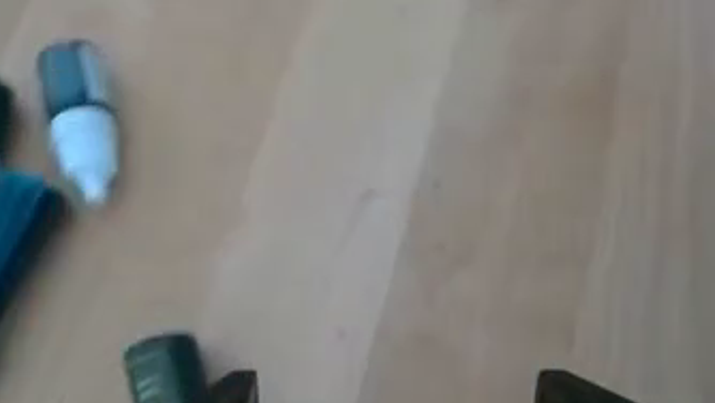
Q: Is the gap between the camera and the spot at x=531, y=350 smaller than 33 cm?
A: Yep.
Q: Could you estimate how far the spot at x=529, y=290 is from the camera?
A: Roughly 17.9 cm.
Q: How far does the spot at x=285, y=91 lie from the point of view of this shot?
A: Roughly 21.2 cm.
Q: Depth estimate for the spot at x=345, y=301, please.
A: Roughly 18.3 cm.
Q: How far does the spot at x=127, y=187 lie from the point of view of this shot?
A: Roughly 20.4 cm.
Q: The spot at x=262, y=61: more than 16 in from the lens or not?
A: Nope.
